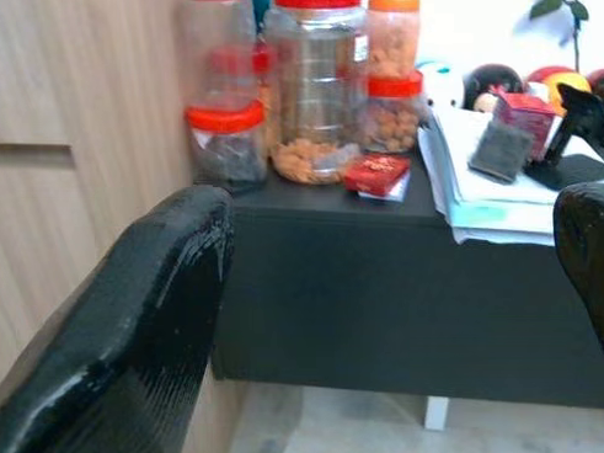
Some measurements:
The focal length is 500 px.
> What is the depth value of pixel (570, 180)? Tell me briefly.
Close to 56.9 centimeters.
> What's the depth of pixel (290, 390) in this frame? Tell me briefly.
It's roughly 105.8 centimeters from the lens.
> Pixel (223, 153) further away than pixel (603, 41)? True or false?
False.
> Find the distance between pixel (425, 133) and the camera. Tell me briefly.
Maybe 78.2 centimeters.
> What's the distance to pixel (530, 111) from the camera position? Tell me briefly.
The depth is 61.3 centimeters.
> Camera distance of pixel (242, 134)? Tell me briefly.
Somewhere near 64.1 centimeters.
